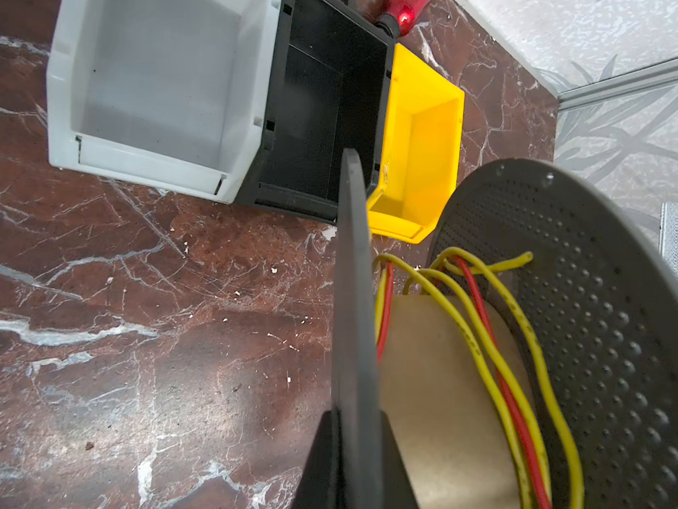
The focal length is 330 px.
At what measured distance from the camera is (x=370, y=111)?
1.091 ft

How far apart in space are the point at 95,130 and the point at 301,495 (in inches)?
11.65

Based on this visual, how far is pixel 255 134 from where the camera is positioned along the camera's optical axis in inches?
9.97

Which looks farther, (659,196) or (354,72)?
(659,196)

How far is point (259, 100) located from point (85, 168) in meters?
0.127

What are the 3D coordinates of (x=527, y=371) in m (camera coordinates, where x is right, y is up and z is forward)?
(0.072, -0.041, 0.123)

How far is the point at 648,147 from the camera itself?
63.0 centimetres

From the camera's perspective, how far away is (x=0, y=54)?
233 mm

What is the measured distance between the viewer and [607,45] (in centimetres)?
58.6

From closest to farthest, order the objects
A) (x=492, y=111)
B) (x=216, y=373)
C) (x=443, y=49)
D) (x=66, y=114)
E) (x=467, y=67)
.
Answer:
(x=66, y=114), (x=216, y=373), (x=443, y=49), (x=467, y=67), (x=492, y=111)

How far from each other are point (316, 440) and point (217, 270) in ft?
0.867

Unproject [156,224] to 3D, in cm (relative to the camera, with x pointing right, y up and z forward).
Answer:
(-15.5, 2.5, 29.0)

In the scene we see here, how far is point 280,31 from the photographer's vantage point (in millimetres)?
258

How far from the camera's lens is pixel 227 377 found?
0.333m

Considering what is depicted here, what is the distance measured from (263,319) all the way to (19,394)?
0.182 m

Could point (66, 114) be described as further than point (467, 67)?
No

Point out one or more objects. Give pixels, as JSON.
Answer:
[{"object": "red wire", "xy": [517, 422]}]

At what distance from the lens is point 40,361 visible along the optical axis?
25.7cm
